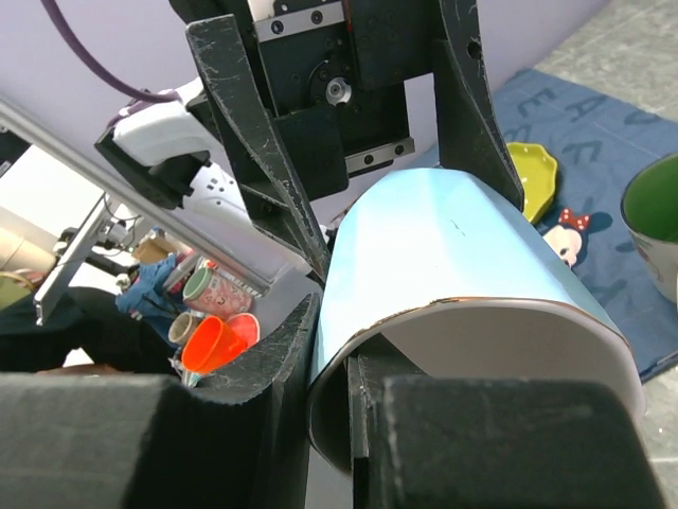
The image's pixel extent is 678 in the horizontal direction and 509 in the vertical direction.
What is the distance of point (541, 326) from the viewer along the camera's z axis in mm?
124

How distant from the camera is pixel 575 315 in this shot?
0.286 ft

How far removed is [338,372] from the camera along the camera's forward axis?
7.9 cm

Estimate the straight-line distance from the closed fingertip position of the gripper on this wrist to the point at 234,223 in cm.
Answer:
44.2

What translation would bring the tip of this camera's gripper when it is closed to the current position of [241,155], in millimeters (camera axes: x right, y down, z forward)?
(-48, -67, 61)

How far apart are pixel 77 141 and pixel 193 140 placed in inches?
19.20

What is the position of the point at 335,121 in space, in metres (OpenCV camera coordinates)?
(-0.006, -0.070, 0.222)

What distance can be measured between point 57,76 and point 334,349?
831mm

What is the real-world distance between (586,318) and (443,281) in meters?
0.031

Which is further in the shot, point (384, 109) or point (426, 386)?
point (384, 109)

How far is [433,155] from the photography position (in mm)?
814

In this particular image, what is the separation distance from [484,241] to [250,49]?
0.161m

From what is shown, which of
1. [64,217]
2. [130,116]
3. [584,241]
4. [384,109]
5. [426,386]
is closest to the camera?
[426,386]

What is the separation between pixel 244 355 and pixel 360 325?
0.026 m

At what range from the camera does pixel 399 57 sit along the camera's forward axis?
0.705ft

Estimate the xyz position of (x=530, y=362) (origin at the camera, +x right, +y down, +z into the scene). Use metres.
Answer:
(0.058, 0.035, 0.132)

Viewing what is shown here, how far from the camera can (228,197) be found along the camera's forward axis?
1.793 ft

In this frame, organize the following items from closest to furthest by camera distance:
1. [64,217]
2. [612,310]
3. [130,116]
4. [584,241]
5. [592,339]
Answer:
1. [592,339]
2. [612,310]
3. [130,116]
4. [584,241]
5. [64,217]

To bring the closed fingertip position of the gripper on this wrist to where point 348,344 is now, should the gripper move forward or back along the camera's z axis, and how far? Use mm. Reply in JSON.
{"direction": "back", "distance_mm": 56}

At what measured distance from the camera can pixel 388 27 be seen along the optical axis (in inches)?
8.12

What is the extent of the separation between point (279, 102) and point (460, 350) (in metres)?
0.155

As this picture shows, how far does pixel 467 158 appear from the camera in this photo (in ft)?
0.694

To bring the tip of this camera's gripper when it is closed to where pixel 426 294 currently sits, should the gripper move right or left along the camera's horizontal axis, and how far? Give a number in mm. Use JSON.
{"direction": "right", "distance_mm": 22}

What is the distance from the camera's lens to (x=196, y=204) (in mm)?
542

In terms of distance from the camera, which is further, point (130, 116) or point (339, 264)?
point (130, 116)

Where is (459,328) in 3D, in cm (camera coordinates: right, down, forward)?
(4.0, 2.7, 14.7)

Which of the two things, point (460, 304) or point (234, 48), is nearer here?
point (460, 304)
